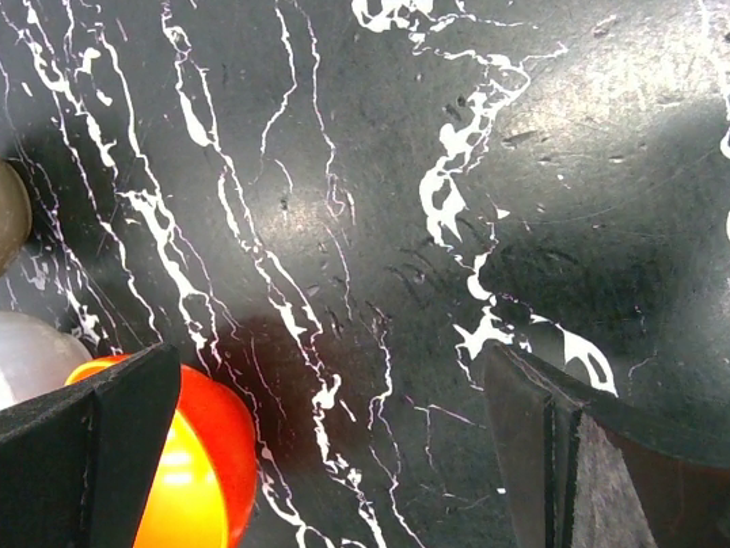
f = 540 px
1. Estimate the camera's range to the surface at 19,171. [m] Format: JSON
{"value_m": 0.326}
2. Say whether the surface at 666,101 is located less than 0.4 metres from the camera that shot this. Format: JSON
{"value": true}
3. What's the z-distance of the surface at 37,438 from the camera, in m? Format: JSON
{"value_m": 0.088}
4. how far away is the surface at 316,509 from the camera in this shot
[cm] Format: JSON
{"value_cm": 26.2}
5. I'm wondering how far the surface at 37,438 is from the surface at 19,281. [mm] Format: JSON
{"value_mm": 324}
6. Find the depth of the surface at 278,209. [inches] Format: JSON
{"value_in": 9.1}
